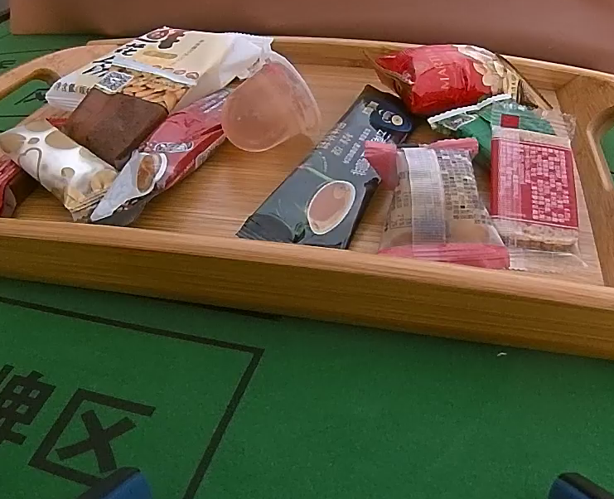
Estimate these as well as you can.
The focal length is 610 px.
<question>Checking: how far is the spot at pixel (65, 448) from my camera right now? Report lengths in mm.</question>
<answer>~166 millimetres</answer>
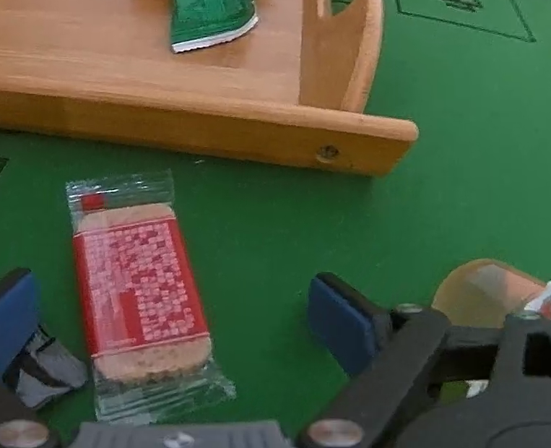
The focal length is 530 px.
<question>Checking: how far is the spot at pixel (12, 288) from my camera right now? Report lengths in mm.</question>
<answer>~107 millimetres</answer>
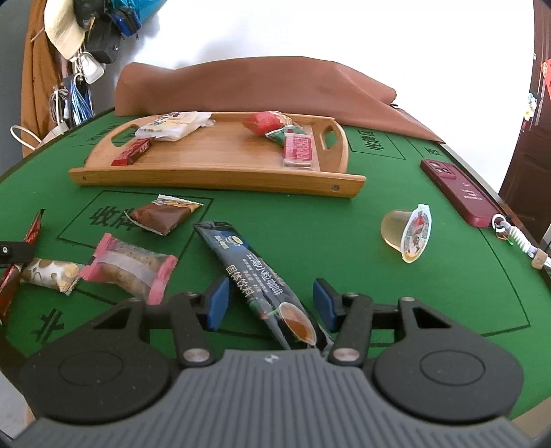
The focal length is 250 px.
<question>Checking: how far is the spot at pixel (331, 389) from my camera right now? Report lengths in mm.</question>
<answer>~45 millimetres</answer>
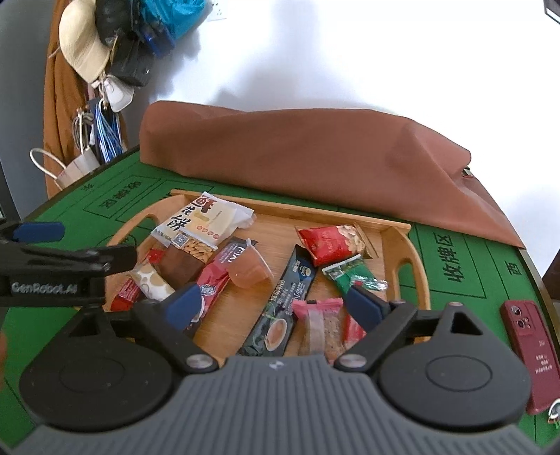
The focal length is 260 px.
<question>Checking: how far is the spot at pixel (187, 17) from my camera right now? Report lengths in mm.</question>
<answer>~640 millimetres</answer>
